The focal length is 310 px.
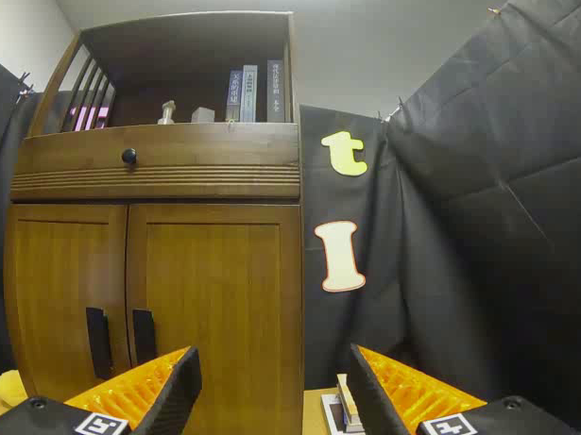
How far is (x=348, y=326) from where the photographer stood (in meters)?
1.082

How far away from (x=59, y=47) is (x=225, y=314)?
197.9 centimetres

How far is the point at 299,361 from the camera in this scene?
41.9 centimetres

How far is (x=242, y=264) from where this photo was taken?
437mm

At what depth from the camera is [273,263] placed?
442 millimetres

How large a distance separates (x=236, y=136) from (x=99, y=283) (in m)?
0.353

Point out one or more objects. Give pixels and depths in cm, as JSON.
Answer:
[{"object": "open shelf", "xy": [175, 72], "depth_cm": 78.1}, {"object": "brown wooden shoe cabinet", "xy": [156, 170], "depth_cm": 44.7}]

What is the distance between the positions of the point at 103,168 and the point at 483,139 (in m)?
0.964

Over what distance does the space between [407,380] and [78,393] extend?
1.836ft

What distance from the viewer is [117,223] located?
423 millimetres

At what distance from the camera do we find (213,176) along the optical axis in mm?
459

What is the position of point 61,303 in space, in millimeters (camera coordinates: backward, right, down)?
(-378, -376, 160)

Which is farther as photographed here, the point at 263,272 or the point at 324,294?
the point at 324,294

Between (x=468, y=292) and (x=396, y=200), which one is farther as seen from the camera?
(x=396, y=200)

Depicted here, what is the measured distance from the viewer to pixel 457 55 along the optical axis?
0.824 m

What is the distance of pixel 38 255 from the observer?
15.15 inches

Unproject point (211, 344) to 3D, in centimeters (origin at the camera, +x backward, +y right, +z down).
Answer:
(-40.8, -11.7, 21.7)
